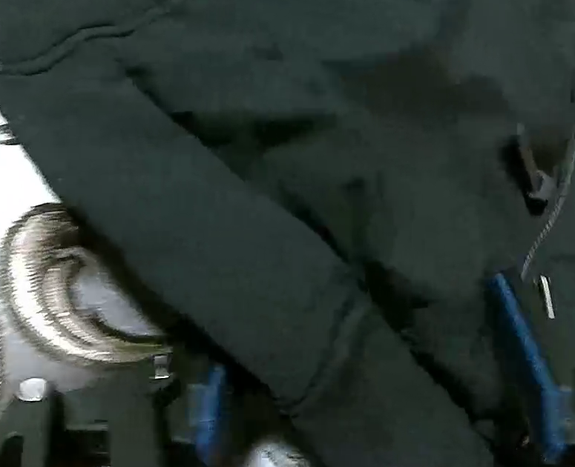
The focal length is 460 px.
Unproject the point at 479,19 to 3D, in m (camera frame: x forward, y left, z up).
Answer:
(0.152, -0.073, 0.083)

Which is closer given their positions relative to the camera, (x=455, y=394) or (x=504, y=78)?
(x=455, y=394)

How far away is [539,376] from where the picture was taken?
0.243 ft

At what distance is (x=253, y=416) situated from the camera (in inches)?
4.01

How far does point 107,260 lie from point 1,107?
0.05m

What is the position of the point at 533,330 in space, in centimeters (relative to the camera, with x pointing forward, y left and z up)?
(8.8, -5.2, -2.3)

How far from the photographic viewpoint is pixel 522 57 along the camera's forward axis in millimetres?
154

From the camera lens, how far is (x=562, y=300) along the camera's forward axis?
126 mm

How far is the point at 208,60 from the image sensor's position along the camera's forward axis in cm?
12.0

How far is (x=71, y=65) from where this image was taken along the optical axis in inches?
4.18

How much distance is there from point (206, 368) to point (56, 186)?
4.9 cm

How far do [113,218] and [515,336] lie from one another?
0.09 metres

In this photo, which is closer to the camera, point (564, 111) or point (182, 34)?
point (182, 34)

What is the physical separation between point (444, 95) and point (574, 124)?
69mm

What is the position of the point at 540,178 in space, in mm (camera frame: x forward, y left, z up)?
(138, -86, 17)

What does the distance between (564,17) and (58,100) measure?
23.4cm

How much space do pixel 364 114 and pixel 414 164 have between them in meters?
0.02

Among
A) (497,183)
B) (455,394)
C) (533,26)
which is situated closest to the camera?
(455,394)

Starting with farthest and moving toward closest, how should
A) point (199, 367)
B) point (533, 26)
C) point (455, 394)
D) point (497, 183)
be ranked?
point (533, 26)
point (497, 183)
point (455, 394)
point (199, 367)

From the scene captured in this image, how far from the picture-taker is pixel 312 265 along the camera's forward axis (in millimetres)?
107

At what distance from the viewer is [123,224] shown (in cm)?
9.3

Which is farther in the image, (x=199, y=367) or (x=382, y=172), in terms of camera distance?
(x=382, y=172)

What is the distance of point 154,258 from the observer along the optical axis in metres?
0.09
